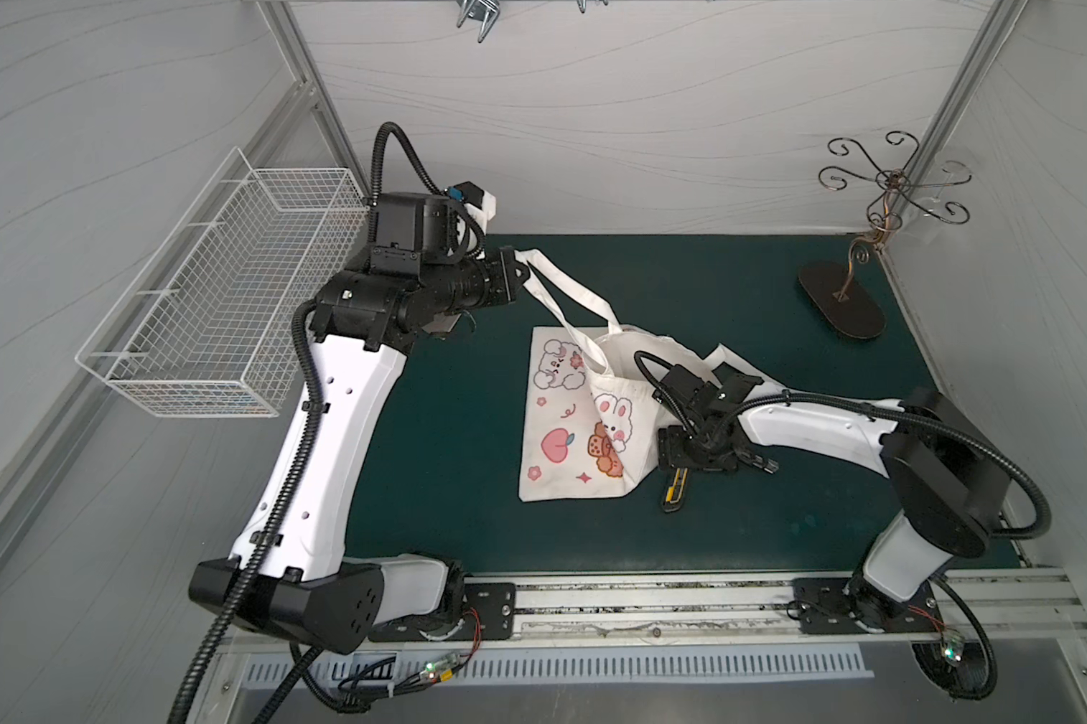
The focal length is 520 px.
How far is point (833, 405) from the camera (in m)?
0.56
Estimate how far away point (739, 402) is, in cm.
63.3
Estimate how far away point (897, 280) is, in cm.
123.0
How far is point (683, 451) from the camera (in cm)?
77.7
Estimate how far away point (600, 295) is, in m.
0.80
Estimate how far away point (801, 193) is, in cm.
118.8
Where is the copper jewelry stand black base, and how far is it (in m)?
(825, 285), 1.111 m
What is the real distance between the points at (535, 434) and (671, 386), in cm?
32.1
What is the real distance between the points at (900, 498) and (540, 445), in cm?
57.9
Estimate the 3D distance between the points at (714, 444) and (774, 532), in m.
0.29
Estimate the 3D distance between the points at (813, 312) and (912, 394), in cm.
61.2
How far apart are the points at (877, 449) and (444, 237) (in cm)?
46.3
